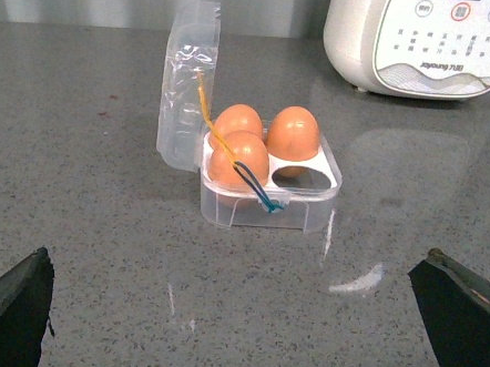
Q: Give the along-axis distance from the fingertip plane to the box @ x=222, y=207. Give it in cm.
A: Looks like 17.8 cm.
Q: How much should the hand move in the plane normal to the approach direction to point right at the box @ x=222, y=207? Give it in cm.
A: It's 1.2 cm to the right and 10.7 cm down in the gripper's frame.
